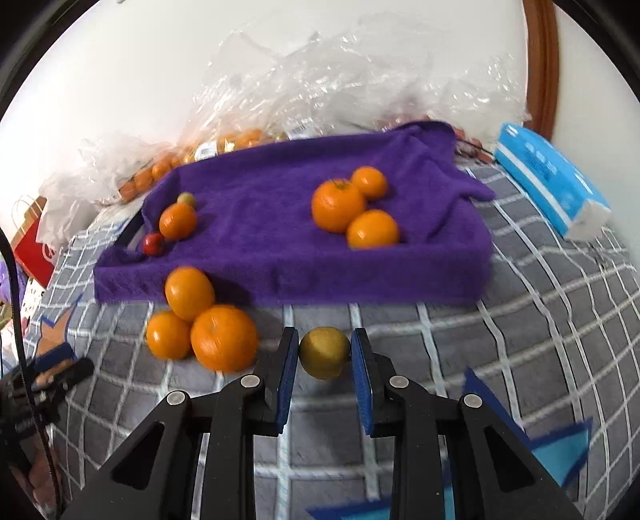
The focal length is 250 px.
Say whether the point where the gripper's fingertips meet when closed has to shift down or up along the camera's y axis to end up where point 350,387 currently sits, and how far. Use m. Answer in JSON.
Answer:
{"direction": "down", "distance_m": 0.024}

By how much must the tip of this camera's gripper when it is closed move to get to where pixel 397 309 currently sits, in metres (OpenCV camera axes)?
(0.043, -0.014, 0.016)

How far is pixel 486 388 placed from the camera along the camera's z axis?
10.2cm

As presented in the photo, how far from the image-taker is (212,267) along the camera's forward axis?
0.142 m

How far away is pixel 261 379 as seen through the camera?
78 mm

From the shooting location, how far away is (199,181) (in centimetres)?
28.3

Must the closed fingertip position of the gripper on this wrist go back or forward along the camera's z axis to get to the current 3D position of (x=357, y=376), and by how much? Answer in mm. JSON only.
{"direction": "back", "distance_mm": 37}

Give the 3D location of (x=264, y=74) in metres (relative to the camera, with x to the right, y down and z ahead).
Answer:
(-0.093, -0.309, 0.284)

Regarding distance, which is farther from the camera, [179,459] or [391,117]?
[391,117]

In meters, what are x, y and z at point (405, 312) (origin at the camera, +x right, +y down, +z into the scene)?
(0.049, 0.024, 0.143)

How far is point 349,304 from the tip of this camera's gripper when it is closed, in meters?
0.032

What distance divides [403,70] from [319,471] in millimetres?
358

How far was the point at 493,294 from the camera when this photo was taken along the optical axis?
13.6 centimetres

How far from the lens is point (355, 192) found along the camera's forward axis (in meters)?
0.173

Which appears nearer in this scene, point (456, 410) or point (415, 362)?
point (456, 410)

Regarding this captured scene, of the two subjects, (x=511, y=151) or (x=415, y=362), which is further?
(x=511, y=151)

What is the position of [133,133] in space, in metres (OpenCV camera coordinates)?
(-0.425, -0.311, 0.359)

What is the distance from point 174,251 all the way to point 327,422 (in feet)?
0.662

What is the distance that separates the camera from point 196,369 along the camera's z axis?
13.3 cm

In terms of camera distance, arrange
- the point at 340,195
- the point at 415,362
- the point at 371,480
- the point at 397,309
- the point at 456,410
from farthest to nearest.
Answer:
1. the point at 340,195
2. the point at 397,309
3. the point at 415,362
4. the point at 371,480
5. the point at 456,410

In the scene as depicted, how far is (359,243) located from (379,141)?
0.173 metres

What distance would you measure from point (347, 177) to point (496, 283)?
18.0cm

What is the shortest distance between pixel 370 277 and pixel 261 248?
0.319ft

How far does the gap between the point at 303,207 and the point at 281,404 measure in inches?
7.22

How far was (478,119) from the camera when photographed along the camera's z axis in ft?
0.917

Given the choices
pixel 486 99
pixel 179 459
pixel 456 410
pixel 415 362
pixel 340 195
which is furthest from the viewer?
pixel 486 99

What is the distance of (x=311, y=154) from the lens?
27.4cm
